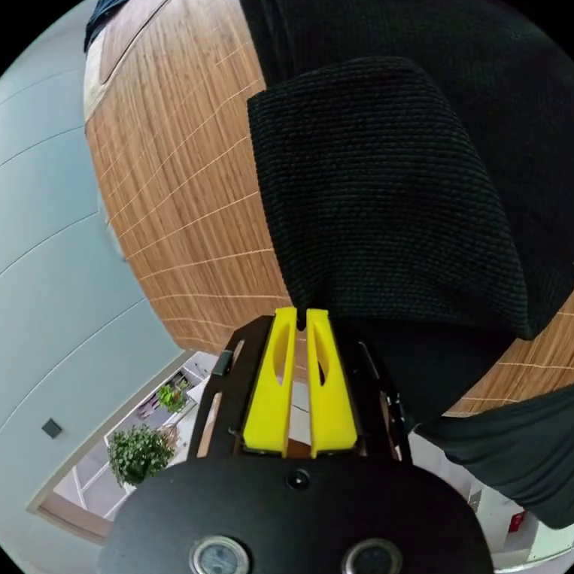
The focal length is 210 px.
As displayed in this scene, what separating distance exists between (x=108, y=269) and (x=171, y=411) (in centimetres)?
269.5

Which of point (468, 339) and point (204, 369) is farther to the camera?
point (204, 369)

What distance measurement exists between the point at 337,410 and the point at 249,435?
0.032m

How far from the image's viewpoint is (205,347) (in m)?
0.560

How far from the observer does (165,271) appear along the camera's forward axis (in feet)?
1.559

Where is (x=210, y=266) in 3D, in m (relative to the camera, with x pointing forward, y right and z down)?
(0.364, -0.135, -0.038)

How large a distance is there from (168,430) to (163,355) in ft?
6.447

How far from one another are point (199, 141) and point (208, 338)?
0.444 metres

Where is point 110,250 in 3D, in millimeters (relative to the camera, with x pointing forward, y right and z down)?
(974, -998, -241)

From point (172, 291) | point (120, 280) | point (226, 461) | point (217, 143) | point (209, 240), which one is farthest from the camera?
point (120, 280)

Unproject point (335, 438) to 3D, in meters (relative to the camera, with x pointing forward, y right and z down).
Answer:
(0.056, 0.016, 0.048)

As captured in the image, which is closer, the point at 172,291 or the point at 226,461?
the point at 226,461

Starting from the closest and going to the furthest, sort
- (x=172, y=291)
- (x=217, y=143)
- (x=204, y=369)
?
(x=217, y=143), (x=172, y=291), (x=204, y=369)

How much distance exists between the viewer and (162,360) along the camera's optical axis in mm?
1219

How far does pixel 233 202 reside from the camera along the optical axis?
269 millimetres

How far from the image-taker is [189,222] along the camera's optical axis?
13.45 inches

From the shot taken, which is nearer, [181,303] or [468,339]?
[468,339]

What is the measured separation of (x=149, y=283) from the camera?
1.771ft

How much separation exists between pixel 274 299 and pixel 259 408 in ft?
0.812

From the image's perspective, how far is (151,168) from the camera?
0.332 meters

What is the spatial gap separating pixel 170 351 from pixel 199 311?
3.452ft

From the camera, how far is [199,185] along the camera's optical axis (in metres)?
0.287

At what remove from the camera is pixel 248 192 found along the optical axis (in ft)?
0.813
